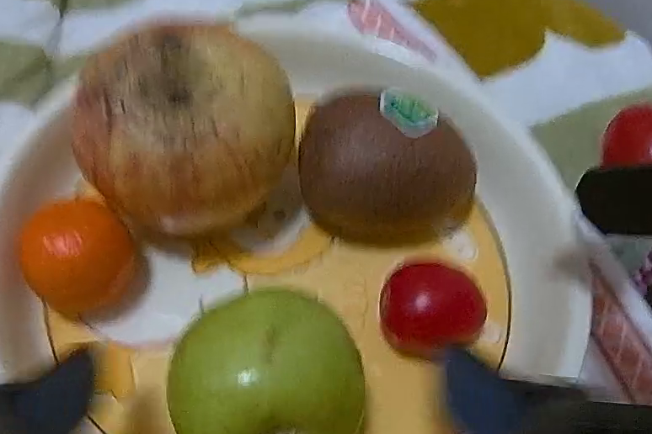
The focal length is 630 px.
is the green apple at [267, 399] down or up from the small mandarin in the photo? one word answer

down

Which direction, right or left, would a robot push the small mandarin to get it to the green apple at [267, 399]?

right

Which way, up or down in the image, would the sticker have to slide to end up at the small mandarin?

down

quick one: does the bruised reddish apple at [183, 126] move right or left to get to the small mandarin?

left

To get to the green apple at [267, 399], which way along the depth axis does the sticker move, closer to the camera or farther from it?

closer

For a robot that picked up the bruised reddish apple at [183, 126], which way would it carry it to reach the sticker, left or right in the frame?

right

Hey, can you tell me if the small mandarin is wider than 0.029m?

yes

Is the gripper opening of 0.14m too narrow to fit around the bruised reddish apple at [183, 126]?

no

